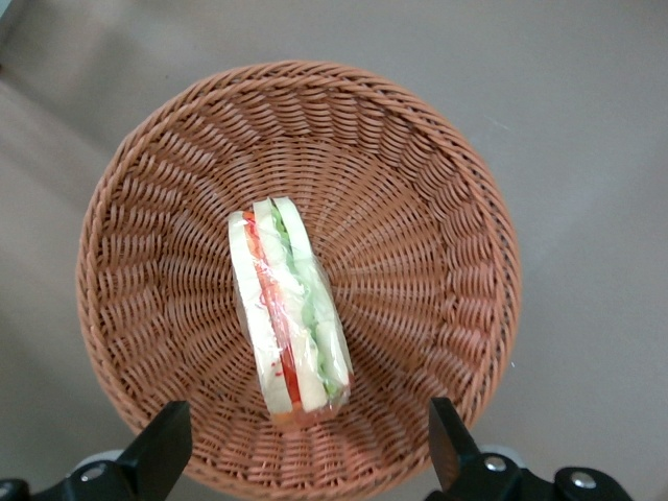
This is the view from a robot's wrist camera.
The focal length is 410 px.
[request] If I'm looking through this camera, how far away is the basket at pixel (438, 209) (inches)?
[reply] 11.6 in
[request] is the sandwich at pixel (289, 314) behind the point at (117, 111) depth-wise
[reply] no
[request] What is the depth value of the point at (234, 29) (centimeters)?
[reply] 31.1 cm
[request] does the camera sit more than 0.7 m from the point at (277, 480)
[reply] no
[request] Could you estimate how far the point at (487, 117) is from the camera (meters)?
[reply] 0.307 m
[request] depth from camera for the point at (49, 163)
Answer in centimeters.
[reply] 32.3 cm
